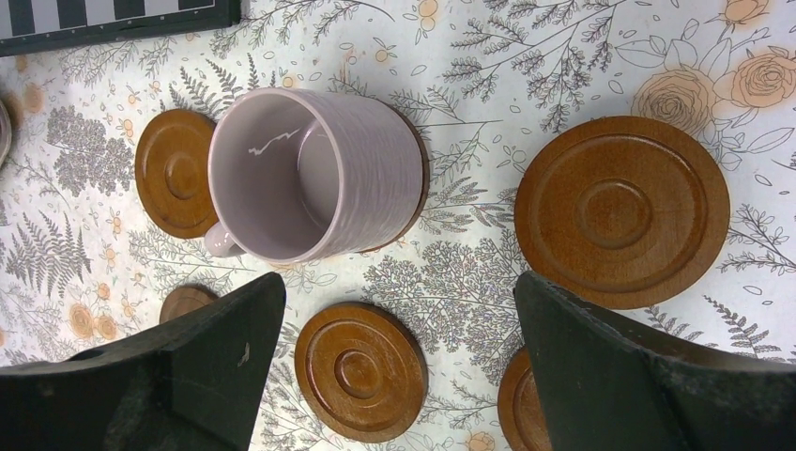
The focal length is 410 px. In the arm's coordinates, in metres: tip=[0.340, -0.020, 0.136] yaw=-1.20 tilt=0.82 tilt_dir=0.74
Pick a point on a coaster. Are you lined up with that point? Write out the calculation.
Coaster: pixel (622, 206)
Spot straight below the gripper: (473, 235)
Gap right in the picture ~ 0.088 m
Gap up in the picture ~ 0.022 m
Picture right, in the arm's axes = (cos(yaw), sin(yaw)) = (cos(-1.20), sin(-1.20)) = (0.362, -0.932)
Picture up, in the arm's axes = (-sin(yaw), cos(yaw)) = (0.932, 0.362)
Move = gap right * picture right + gap up * picture up = 0.088 * (0.362, -0.932) + 0.022 * (0.932, 0.362) = (0.052, -0.074) m
Goal = tip + move = (0.340, -0.020) + (0.052, -0.074) = (0.392, -0.094) m
Length of the move = sqrt(0.052**2 + (-0.074)**2) = 0.090 m
Lined up (within 0.02 m)? 0.090 >= 0.02, so no
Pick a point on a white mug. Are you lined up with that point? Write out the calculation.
White mug: pixel (316, 162)
Spot straight below the gripper: (473, 235)
Gap right in the picture ~ -0.112 m
Gap up in the picture ~ 0.050 m
Picture right, in the arm's axes = (cos(yaw), sin(yaw)) = (cos(-1.20), sin(-1.20)) = (0.362, -0.932)
Picture up, in the arm's axes = (-sin(yaw), cos(yaw)) = (0.932, 0.362)
Move = gap right * picture right + gap up * picture up = -0.112 * (0.362, -0.932) + 0.050 * (0.932, 0.362) = (0.006, 0.122) m
Goal = tip + move = (0.340, -0.020) + (0.006, 0.122) = (0.346, 0.102) m
Length of the move = sqrt(0.006**2 + 0.122**2) = 0.122 m
Lined up (within 0.02 m)? 0.122 >= 0.02, so no
